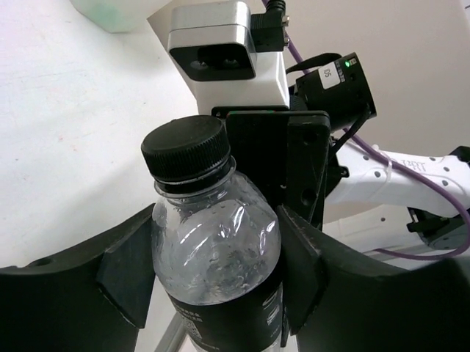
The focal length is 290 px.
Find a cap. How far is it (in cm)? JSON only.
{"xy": [188, 148], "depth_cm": 10.6}
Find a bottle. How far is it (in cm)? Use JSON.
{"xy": [216, 235], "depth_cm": 11.6}
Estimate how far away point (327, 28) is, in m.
0.588
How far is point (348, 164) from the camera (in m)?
0.307
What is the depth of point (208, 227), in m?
0.116
